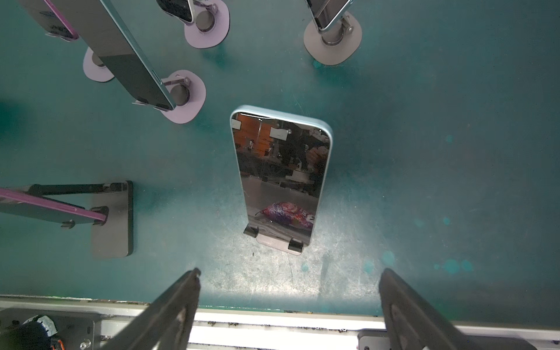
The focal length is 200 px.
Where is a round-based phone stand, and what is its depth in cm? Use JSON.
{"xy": [333, 45], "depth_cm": 30.2}
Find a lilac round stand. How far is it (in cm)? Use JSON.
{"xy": [201, 40], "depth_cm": 33.9}
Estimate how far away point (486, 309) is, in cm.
24.1
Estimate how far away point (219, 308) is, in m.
0.295
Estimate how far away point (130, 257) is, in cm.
32.4
